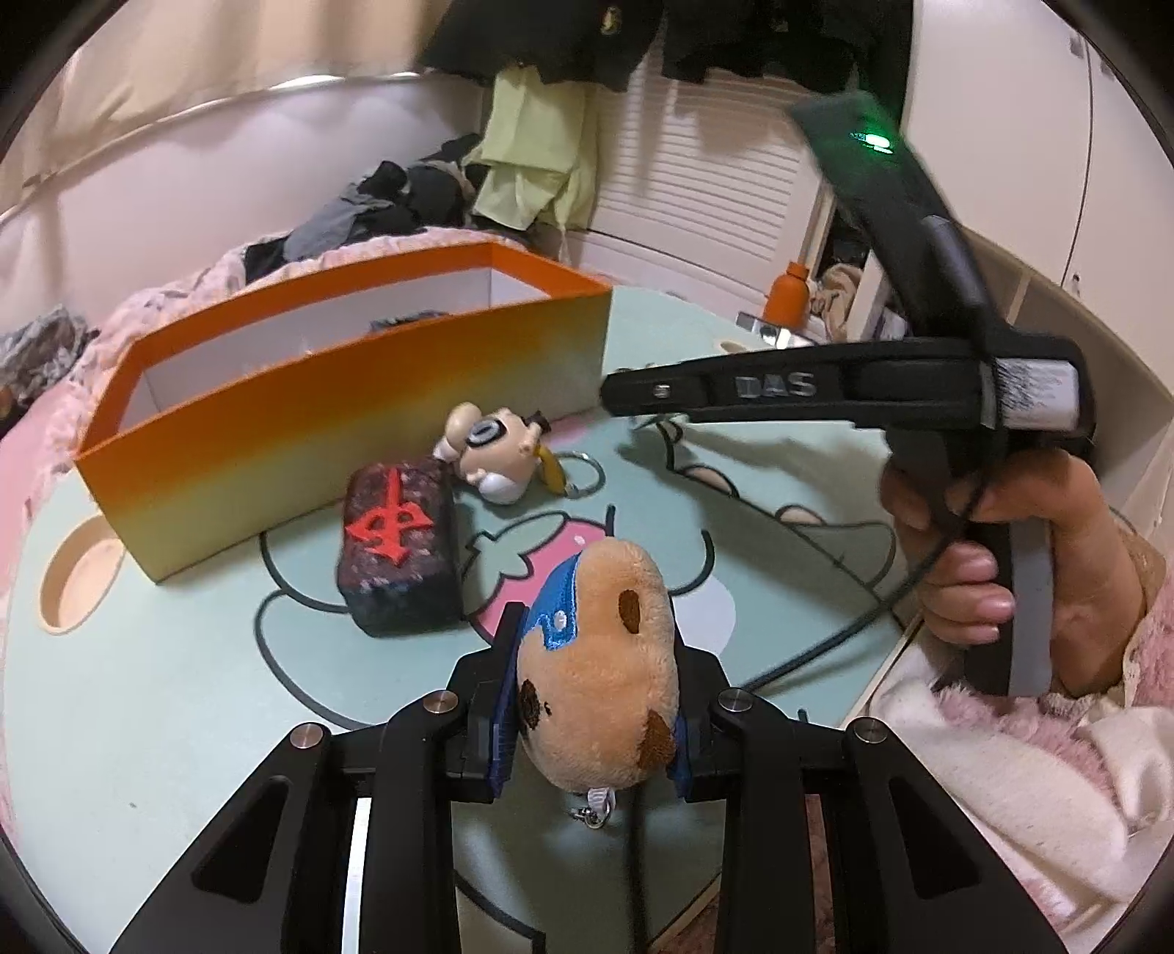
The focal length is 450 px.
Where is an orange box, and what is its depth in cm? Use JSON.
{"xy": [238, 419], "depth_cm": 11.7}
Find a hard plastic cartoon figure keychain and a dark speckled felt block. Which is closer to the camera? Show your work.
Hard plastic cartoon figure keychain: pixel (495, 452), depth ≈ 16.1 cm
Dark speckled felt block: pixel (397, 577), depth ≈ 11.8 cm
Compare the depths: 11.8 < 16.1
Closer: dark speckled felt block
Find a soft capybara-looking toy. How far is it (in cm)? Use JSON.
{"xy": [596, 667], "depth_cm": 7.8}
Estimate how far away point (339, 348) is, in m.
0.128
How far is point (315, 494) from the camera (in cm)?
15.7
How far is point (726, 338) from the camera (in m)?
0.343
